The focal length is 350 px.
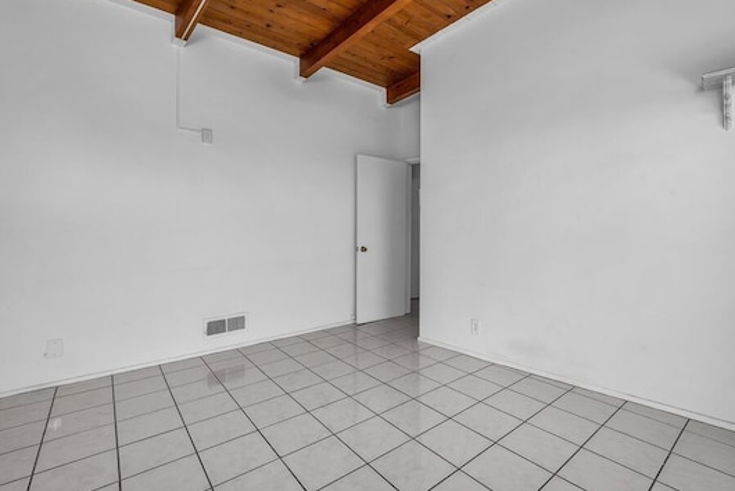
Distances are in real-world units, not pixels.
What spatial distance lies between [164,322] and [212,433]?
1501 millimetres

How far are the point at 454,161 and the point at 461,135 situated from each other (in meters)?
0.27

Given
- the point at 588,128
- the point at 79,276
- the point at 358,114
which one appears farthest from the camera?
the point at 358,114

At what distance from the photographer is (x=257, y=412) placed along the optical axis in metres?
2.46

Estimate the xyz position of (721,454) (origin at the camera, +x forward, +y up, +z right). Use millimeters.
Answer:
(1809, -1114, 1907)

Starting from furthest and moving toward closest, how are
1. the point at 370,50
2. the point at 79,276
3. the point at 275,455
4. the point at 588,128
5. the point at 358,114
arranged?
the point at 358,114 → the point at 370,50 → the point at 79,276 → the point at 588,128 → the point at 275,455

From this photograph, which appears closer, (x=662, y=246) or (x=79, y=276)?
(x=662, y=246)

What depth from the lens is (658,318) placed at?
2217 mm

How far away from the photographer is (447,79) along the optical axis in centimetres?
349

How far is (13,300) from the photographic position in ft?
9.04

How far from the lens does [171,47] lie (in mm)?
3299

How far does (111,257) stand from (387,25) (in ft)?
10.6

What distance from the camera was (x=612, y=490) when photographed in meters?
1.62

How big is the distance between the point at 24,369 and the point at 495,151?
412 cm

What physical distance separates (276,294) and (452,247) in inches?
78.9

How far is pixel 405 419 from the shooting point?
2292mm

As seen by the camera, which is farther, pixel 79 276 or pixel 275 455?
pixel 79 276

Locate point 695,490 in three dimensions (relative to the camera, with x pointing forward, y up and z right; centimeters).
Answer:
(159, -114, 154)

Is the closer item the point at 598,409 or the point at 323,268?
the point at 598,409

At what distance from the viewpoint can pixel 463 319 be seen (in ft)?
11.2

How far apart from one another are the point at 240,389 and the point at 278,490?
1233 mm

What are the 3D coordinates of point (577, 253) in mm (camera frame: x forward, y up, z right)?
(2571, -51, 1615)

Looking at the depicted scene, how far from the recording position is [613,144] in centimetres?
235
